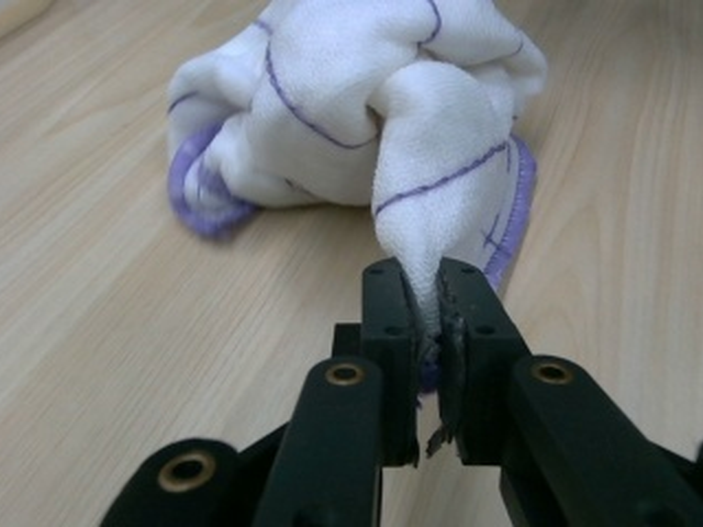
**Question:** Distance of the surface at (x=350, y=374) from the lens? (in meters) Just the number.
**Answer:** 0.067

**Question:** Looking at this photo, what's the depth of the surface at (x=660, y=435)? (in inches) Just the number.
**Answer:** 4.8

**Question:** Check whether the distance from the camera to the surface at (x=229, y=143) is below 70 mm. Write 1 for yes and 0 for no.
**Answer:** 0

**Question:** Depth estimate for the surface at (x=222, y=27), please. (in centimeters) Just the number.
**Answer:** 23.3

